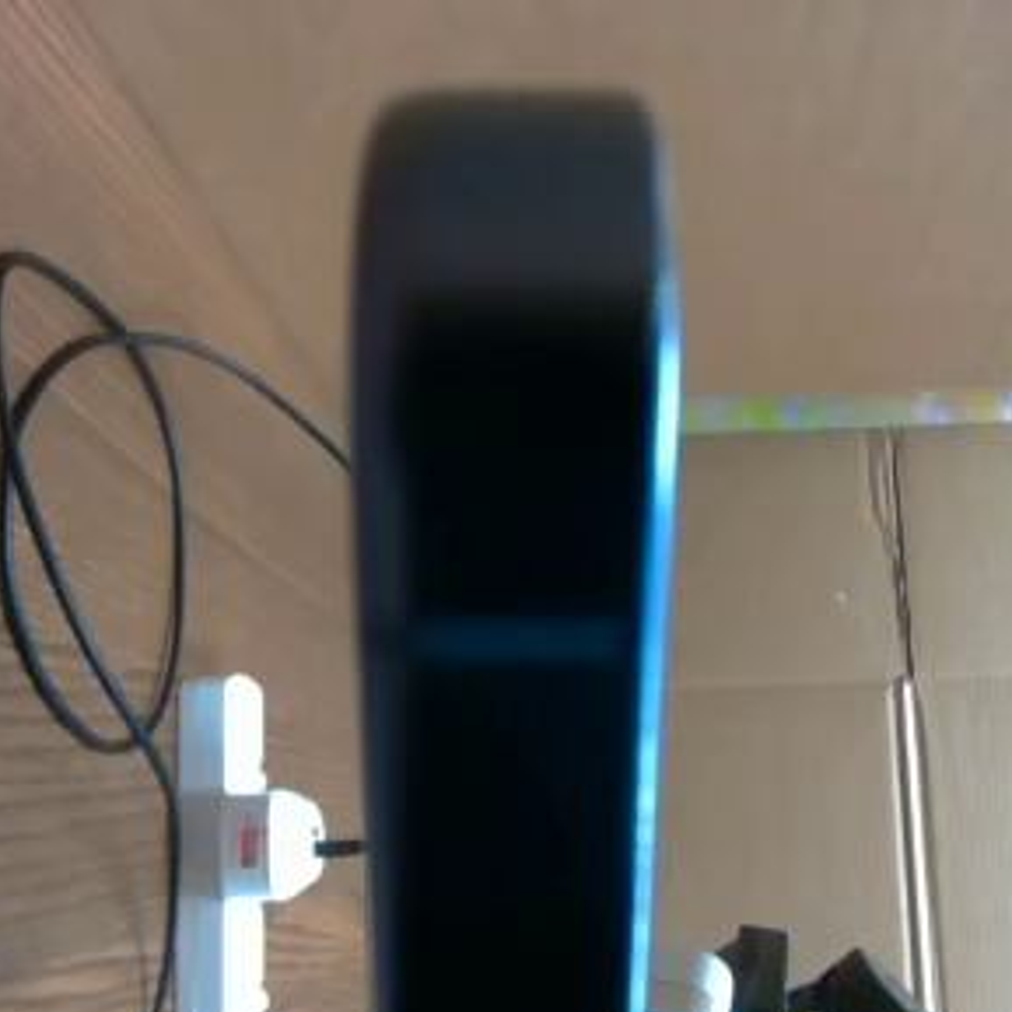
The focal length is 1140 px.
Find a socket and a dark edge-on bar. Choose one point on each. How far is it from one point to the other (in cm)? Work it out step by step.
Socket: at (222, 919), depth ≈ 52.2 cm
Dark edge-on bar: at (520, 597), depth ≈ 5.2 cm
Difference in the image plane ≈ 19.1 cm
Depth difference = 52.2 − 5.2 = 47.0 cm
Distance = √(difference in the image plane² + depth difference²) = √(19.1² + 47.0²) = 50.7 cm
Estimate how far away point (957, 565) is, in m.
0.921
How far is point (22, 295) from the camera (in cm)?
41.1
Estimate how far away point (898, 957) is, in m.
0.881
